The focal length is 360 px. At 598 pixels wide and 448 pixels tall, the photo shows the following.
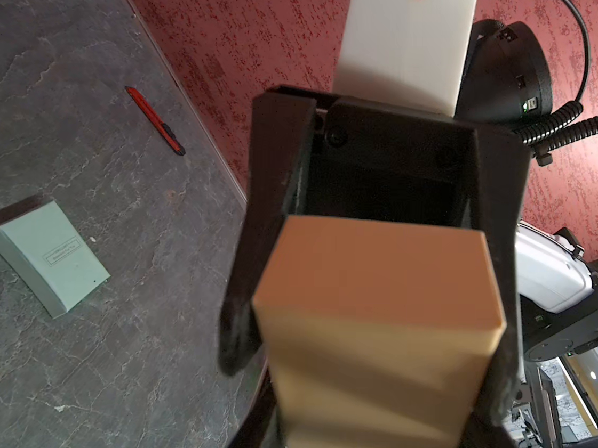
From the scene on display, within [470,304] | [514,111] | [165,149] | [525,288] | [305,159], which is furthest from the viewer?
[165,149]

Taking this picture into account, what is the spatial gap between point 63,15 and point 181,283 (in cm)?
32.3

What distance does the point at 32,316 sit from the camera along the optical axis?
336 mm

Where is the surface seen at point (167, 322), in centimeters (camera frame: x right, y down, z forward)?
(-14.0, 10.0, 44.6)

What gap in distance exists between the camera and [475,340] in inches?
2.51

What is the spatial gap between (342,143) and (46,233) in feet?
1.020

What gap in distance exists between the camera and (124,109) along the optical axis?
1.626 feet

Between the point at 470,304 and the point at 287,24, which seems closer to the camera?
the point at 470,304

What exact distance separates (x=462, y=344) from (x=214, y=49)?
704mm

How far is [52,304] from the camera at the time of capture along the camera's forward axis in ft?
1.125

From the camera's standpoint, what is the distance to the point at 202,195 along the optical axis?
580 millimetres

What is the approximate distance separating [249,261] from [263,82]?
647 millimetres

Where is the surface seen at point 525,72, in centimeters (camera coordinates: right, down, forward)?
(12.2, -7.7, 17.0)

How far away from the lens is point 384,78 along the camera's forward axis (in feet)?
0.415

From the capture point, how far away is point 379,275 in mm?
73

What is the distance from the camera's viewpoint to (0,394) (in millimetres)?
301

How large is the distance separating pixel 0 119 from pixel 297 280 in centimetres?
39.8

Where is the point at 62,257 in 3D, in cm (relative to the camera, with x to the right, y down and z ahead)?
(-19.4, 2.4, 35.2)

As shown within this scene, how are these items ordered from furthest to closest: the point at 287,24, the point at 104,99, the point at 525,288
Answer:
1. the point at 287,24
2. the point at 104,99
3. the point at 525,288

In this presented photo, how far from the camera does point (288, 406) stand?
0.291 feet

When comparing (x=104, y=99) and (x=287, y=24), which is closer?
(x=104, y=99)

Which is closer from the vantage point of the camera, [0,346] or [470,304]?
[470,304]
